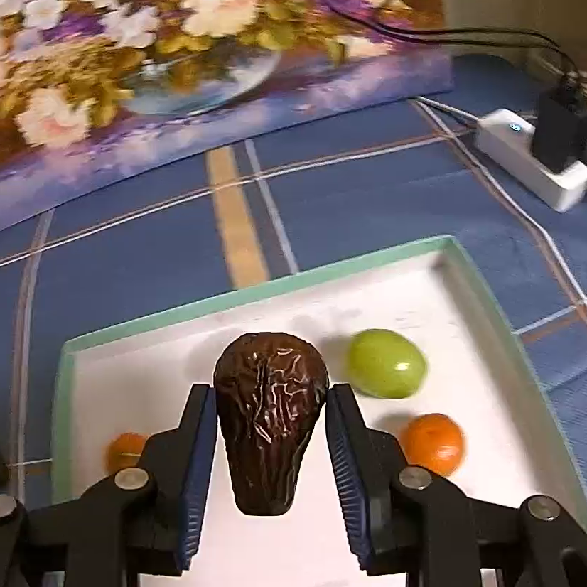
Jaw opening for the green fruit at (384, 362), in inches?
1.8 in
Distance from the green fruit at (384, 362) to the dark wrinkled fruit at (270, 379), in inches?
5.5 in
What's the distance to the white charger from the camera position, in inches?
13.5 in
